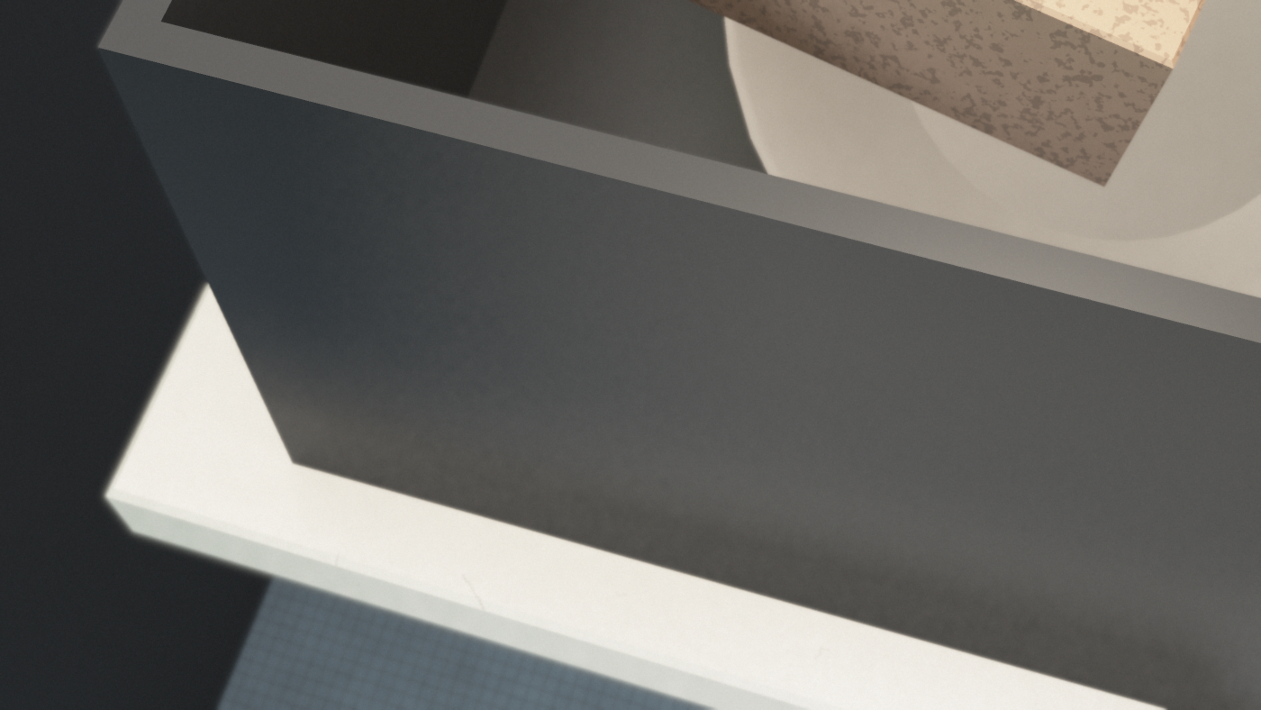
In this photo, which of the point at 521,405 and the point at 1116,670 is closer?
the point at 521,405

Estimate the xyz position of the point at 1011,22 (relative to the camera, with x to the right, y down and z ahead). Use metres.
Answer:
(0.066, -0.058, 0.275)

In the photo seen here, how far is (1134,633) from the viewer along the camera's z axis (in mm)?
337

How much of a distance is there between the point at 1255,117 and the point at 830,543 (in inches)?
5.88

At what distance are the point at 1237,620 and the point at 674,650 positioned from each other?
0.13 m

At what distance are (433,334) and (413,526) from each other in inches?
3.92

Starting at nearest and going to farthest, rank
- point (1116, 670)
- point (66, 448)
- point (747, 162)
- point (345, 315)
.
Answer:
point (345, 315)
point (1116, 670)
point (747, 162)
point (66, 448)

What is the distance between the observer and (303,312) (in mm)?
312

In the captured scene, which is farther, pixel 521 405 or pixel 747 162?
pixel 747 162

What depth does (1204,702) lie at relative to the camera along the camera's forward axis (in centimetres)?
36.2

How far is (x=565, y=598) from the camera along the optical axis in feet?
1.26

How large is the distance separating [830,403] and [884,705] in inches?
4.73

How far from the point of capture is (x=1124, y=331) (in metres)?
0.23

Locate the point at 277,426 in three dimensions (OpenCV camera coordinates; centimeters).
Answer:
(-8.4, 1.7, 37.6)

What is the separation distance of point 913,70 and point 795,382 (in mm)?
67

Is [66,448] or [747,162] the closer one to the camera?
[747,162]

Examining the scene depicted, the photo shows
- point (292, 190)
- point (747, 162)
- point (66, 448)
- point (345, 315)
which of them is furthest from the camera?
point (66, 448)

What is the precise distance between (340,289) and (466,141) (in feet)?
0.23

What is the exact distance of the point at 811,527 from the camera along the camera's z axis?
336 mm

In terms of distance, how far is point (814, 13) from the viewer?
11.81 inches

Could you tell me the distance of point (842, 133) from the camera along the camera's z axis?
1.199ft

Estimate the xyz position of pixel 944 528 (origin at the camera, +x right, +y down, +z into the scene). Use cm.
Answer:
(6.2, 3.5, 31.6)

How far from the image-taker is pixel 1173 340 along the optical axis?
9.10 inches
